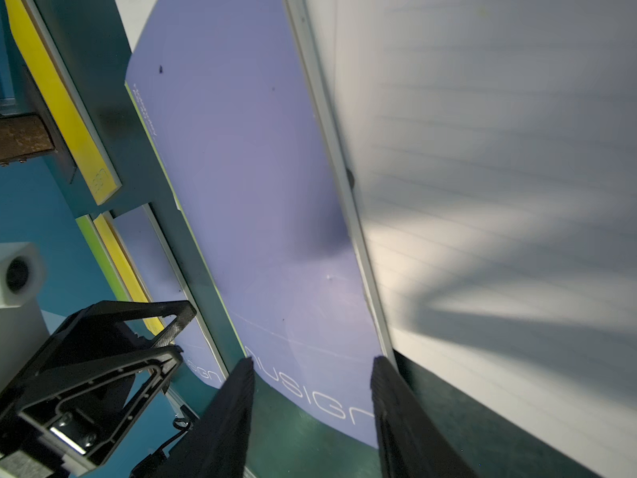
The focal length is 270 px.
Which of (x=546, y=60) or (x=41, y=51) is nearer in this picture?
(x=546, y=60)

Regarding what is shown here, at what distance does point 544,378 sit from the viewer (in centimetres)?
8.3

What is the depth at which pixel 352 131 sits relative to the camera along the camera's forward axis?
0.09 meters

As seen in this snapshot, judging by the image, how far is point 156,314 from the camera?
0.21 m

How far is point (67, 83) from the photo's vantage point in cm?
24.5

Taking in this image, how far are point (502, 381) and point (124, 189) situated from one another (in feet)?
1.09

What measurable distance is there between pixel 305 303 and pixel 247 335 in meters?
0.09

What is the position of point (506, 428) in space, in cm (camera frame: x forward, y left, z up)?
(10.1, -6.7, -6.3)

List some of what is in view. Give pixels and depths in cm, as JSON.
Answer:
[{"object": "lined sheet", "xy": [524, 206], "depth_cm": 6.8}]

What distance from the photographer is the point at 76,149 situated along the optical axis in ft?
1.06

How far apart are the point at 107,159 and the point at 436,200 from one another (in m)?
0.32

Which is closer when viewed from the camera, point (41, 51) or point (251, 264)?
point (251, 264)

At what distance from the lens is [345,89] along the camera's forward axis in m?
0.08

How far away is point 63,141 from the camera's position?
1.219 ft

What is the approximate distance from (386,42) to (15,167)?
2.886 ft

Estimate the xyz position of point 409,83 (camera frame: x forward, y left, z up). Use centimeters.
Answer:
(7.1, -2.4, 3.9)

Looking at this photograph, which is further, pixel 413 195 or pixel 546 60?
pixel 413 195

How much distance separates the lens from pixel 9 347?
0.508ft
